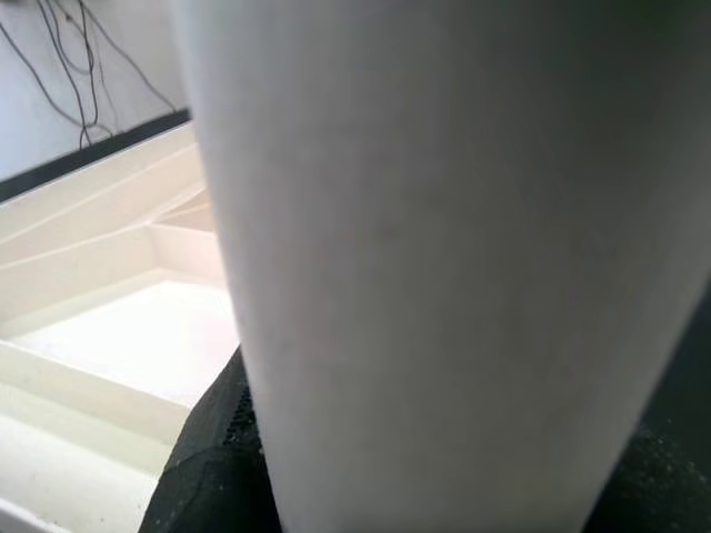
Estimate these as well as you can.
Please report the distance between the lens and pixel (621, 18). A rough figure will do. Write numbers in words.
four centimetres
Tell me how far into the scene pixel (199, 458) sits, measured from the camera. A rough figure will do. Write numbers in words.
six centimetres
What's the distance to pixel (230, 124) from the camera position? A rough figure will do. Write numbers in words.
five centimetres
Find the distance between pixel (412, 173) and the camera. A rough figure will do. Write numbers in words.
four centimetres
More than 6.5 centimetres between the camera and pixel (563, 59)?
nope
